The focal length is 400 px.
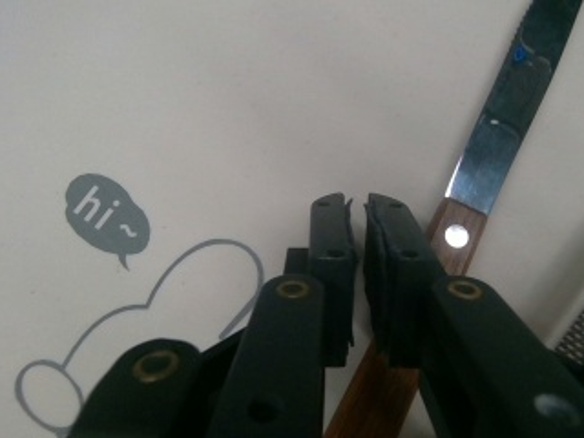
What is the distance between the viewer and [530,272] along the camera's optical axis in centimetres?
10.2

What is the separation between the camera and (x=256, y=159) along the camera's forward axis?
0.121 meters

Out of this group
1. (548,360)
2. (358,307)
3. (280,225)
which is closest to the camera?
(548,360)

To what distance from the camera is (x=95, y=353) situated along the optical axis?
4.44 inches

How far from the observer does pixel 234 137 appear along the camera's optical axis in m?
0.124

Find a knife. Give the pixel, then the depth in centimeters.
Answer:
[504, 117], 10.9 centimeters

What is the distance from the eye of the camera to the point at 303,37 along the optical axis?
0.425 feet

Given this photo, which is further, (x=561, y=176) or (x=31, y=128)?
(x=31, y=128)

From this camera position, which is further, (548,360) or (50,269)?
(50,269)

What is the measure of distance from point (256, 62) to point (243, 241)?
2.32 inches

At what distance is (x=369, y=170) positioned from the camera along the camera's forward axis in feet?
0.379

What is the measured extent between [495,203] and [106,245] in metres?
0.113

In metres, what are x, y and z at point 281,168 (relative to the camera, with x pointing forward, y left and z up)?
(0.119, 0.003, 0.015)

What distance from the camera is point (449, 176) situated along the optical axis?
11.2cm

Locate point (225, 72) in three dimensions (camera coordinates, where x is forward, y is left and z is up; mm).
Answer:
(130, 21, 47)

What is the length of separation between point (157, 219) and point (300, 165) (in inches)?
1.77

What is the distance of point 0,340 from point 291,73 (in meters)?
0.114

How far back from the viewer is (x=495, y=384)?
0.048m
